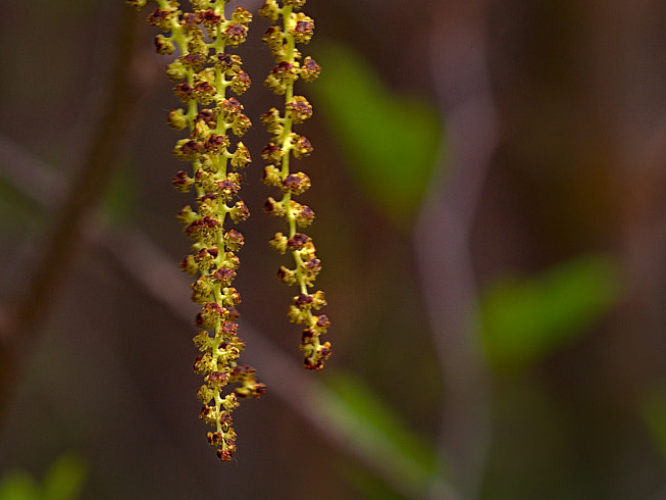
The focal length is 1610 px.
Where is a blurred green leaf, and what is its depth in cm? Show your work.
Position in the image: (376, 131)
Edges: (324, 45), (419, 199)
Size in pixels = √((419 − 324)² + (199 − 45)²) = 181 px
Real size ≈ 2.2 cm
Distance from the camera = focal length × real size / size in pixels = 1610 × 2.2 / 181 = 19.6 cm
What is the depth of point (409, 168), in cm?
19.6
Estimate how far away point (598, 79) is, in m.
0.274
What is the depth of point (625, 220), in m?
0.258
